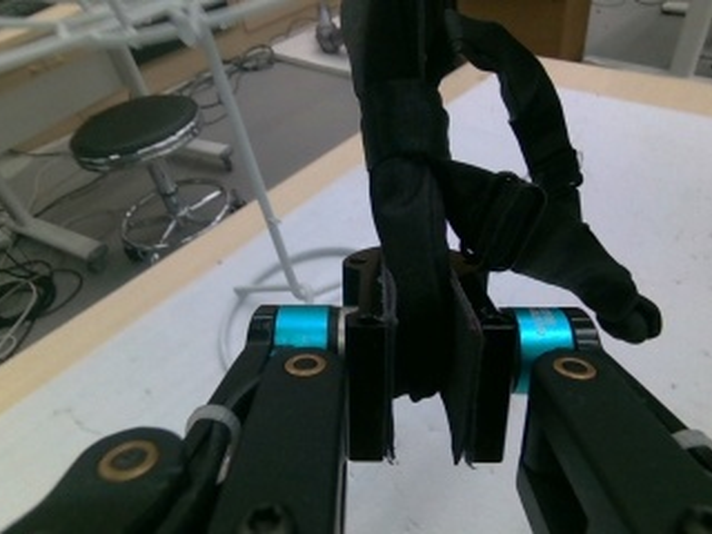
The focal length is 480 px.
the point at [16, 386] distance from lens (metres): 0.351
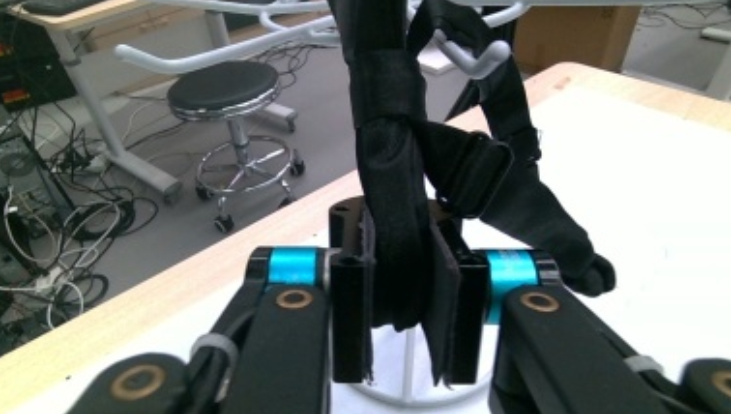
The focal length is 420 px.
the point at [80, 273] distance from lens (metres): 1.245
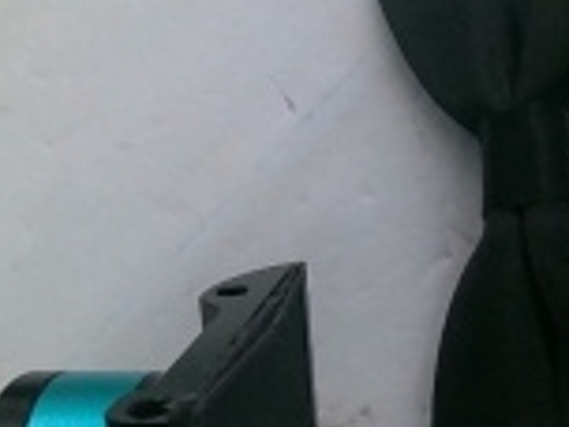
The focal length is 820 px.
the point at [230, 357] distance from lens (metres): 0.079
